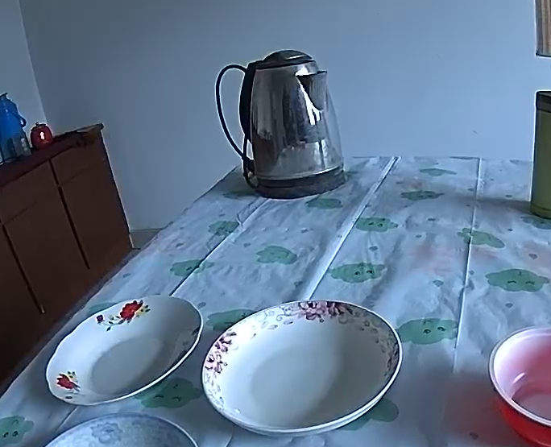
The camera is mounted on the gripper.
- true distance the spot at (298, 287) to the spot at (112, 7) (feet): 7
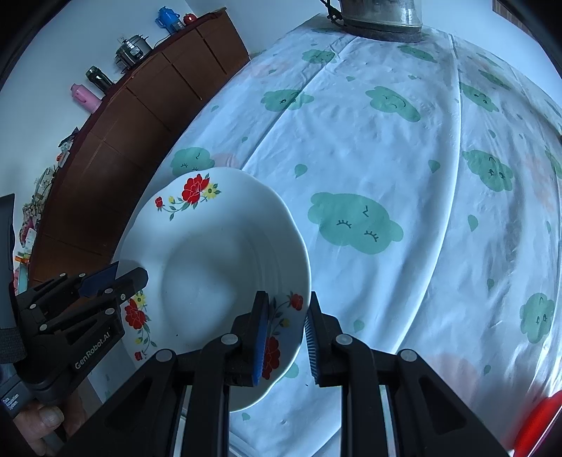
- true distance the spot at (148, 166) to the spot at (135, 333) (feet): 6
